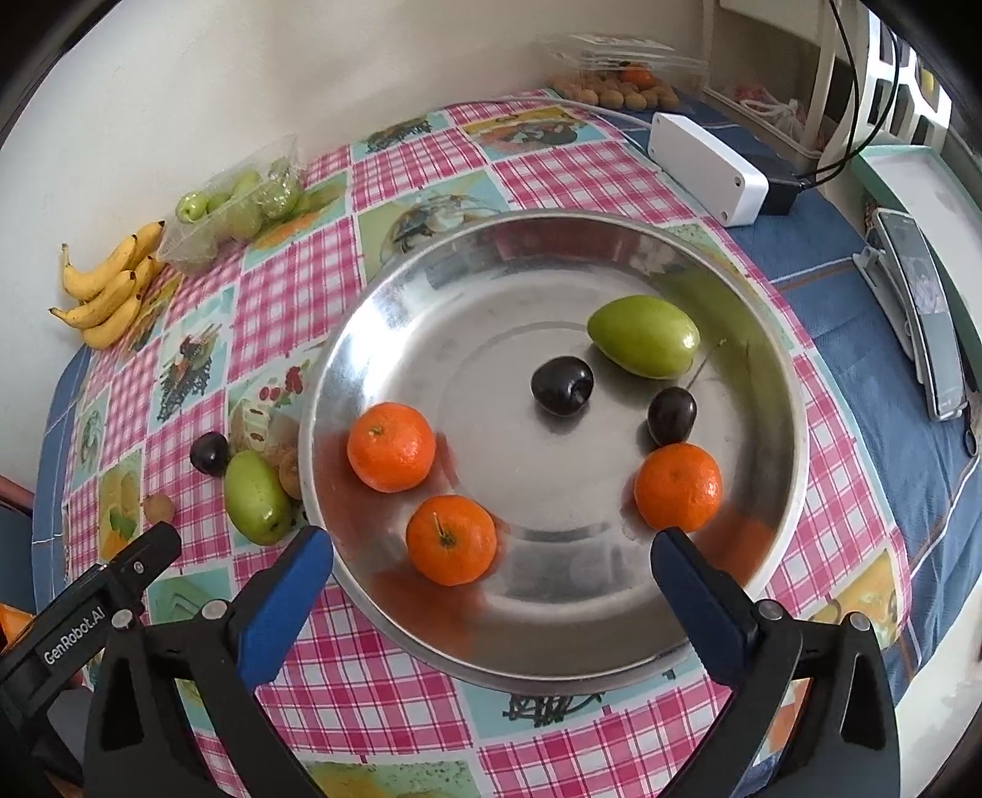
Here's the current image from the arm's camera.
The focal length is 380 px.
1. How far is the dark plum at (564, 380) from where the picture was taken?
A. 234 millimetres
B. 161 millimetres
B. 161 millimetres
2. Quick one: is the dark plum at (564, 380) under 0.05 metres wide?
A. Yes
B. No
A. Yes
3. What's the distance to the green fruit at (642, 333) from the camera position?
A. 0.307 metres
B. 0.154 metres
B. 0.154 metres
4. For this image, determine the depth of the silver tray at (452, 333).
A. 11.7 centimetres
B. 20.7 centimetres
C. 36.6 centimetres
B. 20.7 centimetres
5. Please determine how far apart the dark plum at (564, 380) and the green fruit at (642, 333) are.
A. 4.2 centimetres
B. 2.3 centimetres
A. 4.2 centimetres
